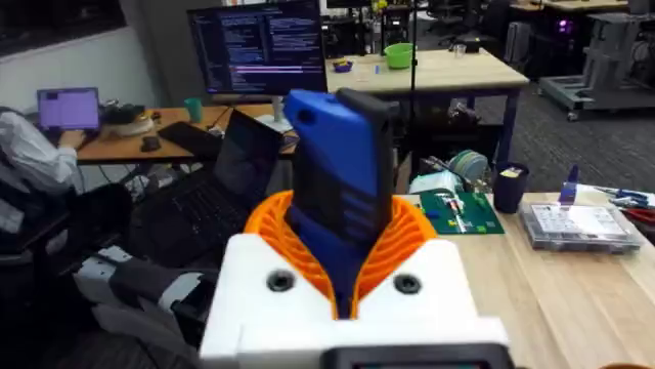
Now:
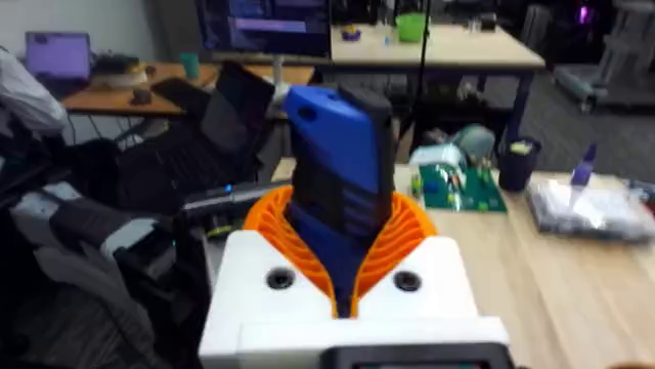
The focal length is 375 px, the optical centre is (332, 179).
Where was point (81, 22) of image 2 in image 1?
[86, 77]
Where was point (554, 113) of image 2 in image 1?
[543, 123]
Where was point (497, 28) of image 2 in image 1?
[481, 49]
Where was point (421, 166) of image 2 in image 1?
[421, 194]
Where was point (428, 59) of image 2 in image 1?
[418, 84]
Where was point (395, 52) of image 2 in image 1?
[386, 80]
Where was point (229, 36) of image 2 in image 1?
[230, 80]
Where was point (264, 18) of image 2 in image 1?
[263, 63]
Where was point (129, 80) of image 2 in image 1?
[137, 128]
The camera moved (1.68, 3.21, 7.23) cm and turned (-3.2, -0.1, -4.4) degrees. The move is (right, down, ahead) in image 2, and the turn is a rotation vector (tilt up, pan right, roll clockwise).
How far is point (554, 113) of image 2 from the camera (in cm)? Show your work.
Same point in image 1: (543, 123)
Lens distortion: small
Without the rotation = (543, 123) rotated by (3.2, 0.1, 4.4) degrees = (550, 118)
Shift in y = 118 - 113 = 5 px, too small to triangulate
Estimated depth ~ 311.9 cm
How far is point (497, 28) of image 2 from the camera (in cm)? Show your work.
Same point in image 1: (481, 49)
Lens distortion: small
Without the rotation = (481, 49) rotated by (3.2, 0.1, 4.4) degrees = (495, 37)
Shift in y = 37 - 28 = 9 px, too small to triangulate
Estimated depth ~ 259.3 cm
